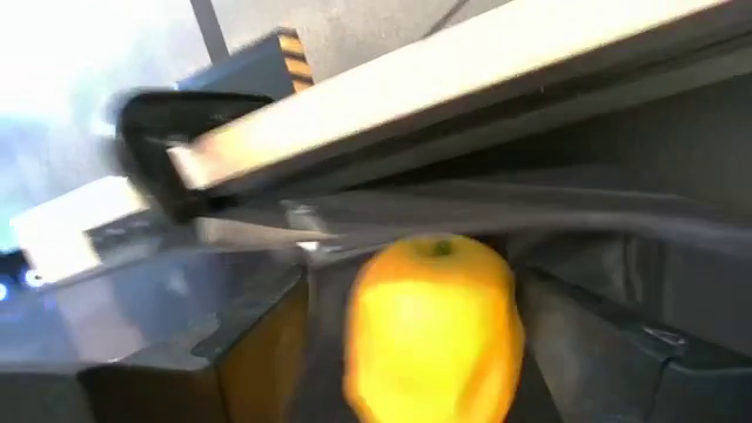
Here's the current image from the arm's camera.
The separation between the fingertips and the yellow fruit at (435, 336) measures 0.02 m.
